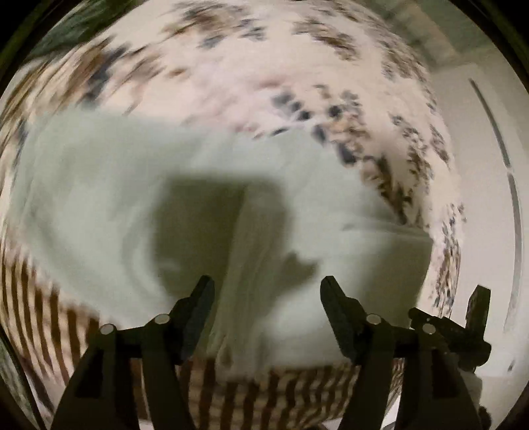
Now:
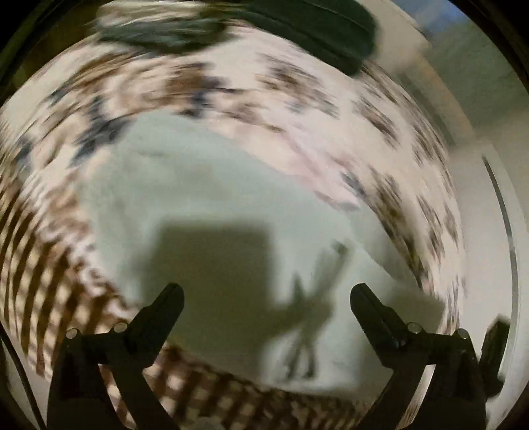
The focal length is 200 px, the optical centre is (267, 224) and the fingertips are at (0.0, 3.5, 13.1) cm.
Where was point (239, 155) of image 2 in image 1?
[130, 119]
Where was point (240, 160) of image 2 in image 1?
[131, 124]
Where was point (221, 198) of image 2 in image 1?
[114, 172]
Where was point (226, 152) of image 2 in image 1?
[117, 122]
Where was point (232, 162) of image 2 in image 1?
[123, 129]
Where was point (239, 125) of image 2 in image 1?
[134, 86]
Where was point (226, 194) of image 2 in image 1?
[119, 166]
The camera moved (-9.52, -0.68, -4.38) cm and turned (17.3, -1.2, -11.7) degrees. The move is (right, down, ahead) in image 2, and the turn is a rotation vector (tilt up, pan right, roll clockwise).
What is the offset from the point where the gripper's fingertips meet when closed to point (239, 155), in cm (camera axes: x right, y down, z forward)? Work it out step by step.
In image 1: (130, 119)
Lens distortion: too large to triangulate
Depth by eye ≈ 25.7 cm
Right of the camera ≈ -3.7 cm
Down from the camera ≈ -9.2 cm
From the fingertips = (right, down, depth) − fingertips = (-3.7, -9.2, 25.7) − (0.0, 3.5, 13.1) = (-3.7, -12.7, 12.6) cm
Would the fingertips close on that exact spot? no
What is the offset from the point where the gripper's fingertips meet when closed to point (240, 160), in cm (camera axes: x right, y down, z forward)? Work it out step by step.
In image 1: (131, 124)
Lens distortion: too large to triangulate
Depth by eye ≈ 25.6 cm
Right of the camera ≈ -3.6 cm
Down from the camera ≈ -8.4 cm
From the fingertips = (right, down, depth) − fingertips = (-3.6, -8.4, 25.6) − (0.0, 3.5, 13.1) = (-3.6, -11.9, 12.5) cm
Would the fingertips close on that exact spot? no
